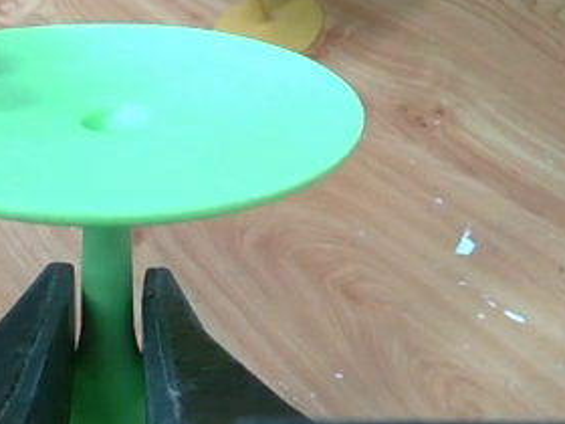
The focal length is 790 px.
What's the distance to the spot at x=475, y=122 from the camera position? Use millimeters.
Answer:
428
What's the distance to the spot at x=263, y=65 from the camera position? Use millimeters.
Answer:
124
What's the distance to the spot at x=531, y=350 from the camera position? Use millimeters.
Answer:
350
